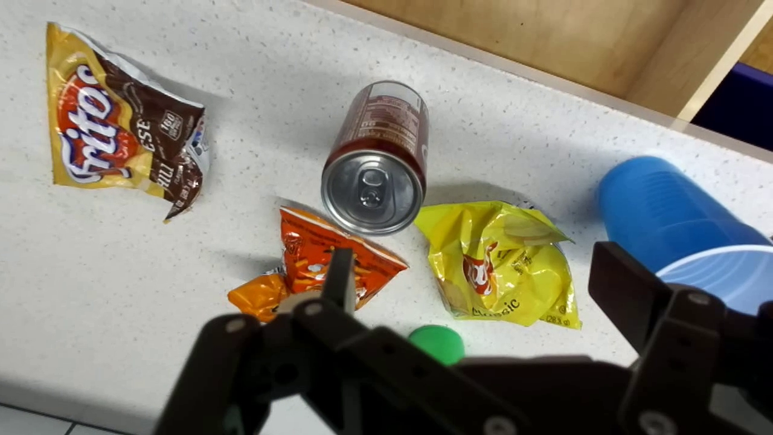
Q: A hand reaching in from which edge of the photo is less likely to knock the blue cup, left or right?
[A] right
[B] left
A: B
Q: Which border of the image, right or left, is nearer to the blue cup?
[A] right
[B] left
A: A
